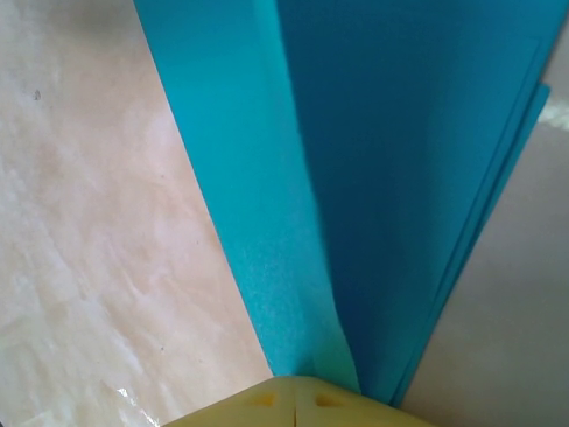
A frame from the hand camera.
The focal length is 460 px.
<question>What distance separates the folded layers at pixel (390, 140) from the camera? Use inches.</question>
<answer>2.7</answer>
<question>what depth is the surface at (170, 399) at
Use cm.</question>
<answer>12.5</answer>
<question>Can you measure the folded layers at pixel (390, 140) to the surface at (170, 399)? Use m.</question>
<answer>0.096</answer>
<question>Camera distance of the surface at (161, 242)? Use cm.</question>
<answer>11.7</answer>
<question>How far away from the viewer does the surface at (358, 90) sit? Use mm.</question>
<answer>70</answer>
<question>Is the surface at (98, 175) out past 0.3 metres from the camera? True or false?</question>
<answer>false</answer>
